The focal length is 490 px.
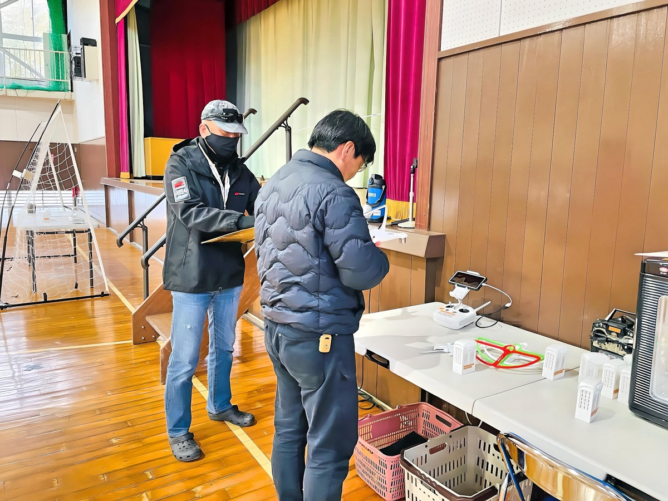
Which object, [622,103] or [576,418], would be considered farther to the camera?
[622,103]

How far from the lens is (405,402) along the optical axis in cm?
235

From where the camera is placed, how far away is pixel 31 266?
16.3 ft

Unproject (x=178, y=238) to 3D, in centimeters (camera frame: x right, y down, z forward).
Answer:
(-65, -5, 206)

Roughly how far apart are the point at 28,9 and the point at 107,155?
461 centimetres

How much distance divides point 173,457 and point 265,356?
1.20 metres

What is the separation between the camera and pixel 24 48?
958cm

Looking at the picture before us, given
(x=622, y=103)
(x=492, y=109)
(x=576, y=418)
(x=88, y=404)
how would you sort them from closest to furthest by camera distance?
(x=576, y=418), (x=622, y=103), (x=492, y=109), (x=88, y=404)

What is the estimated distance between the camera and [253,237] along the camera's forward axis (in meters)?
2.07

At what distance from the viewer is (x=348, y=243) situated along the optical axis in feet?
4.20

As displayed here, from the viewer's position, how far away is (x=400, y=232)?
229cm

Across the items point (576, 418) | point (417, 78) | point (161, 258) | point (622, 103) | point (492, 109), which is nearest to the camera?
point (576, 418)

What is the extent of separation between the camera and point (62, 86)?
9797mm

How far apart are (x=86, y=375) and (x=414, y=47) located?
9.40 ft

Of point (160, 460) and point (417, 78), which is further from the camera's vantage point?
point (417, 78)

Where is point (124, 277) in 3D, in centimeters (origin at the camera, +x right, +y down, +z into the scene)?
(-230, 30, 536)

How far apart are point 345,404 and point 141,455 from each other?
1.22 m

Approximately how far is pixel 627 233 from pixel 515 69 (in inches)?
30.7

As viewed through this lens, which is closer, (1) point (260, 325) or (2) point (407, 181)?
(2) point (407, 181)

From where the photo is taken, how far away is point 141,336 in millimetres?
3463

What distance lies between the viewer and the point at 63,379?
2.86m

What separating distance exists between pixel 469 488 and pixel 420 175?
140 cm

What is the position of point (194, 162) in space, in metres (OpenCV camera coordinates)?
(-0.58, -0.37, 2.03)
